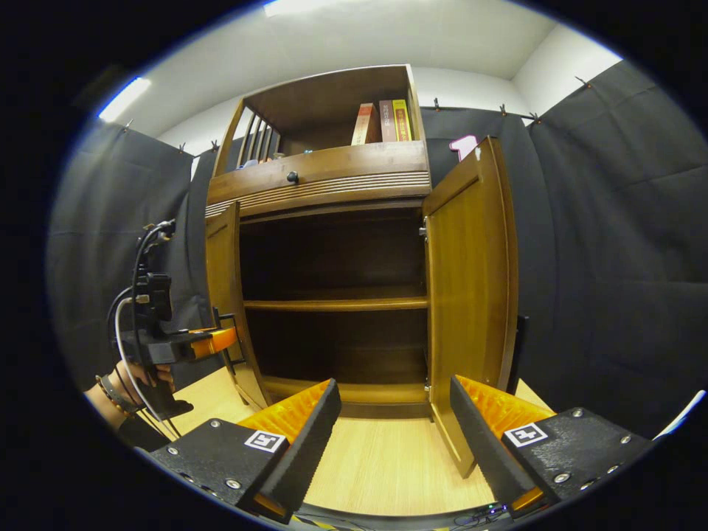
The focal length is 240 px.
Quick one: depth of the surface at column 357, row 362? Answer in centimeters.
The depth is 78.8 cm.
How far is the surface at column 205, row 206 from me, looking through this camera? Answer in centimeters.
Close to 123.4 cm.
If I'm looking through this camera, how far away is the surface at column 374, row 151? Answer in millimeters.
Roughly 471 mm.
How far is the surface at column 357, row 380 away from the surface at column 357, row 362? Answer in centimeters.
About 14.3 cm.
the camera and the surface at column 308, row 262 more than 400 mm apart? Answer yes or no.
yes
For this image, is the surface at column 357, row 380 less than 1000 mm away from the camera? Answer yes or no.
yes
